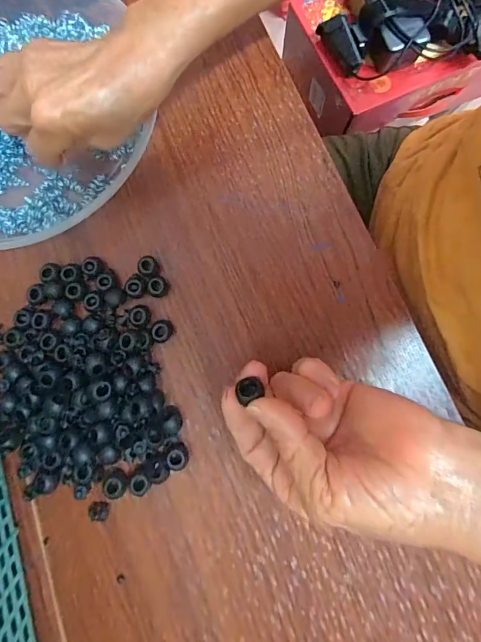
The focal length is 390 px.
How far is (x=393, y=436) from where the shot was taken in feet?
0.70

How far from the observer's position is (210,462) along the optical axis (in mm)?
298

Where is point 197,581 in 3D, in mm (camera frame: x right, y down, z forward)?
(-30, 149, 298)

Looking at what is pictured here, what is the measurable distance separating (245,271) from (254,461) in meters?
0.12

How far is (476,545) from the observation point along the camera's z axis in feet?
0.71

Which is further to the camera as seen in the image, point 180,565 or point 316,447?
point 180,565

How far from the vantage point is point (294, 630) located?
299mm

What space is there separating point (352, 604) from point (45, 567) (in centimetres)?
19.1

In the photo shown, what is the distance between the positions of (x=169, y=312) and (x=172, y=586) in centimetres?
16.6

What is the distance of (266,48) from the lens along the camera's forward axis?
28.2 centimetres

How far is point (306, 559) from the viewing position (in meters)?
0.30

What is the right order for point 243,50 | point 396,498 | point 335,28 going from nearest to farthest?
point 396,498, point 243,50, point 335,28

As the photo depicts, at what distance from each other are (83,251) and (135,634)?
0.792ft

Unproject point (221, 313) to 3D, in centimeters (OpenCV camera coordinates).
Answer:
(-1.5, -1.3, 29.0)

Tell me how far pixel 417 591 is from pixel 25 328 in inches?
11.80

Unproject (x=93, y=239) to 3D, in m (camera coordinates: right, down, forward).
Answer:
(-0.115, -0.068, 0.292)

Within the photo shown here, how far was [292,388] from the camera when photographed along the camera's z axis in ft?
0.78

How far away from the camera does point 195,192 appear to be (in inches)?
11.42

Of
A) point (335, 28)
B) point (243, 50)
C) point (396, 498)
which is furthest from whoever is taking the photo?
point (335, 28)

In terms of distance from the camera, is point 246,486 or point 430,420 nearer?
point 430,420

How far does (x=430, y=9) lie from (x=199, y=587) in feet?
1.90

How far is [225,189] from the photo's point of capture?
0.954ft

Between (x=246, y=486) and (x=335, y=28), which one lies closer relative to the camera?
(x=246, y=486)
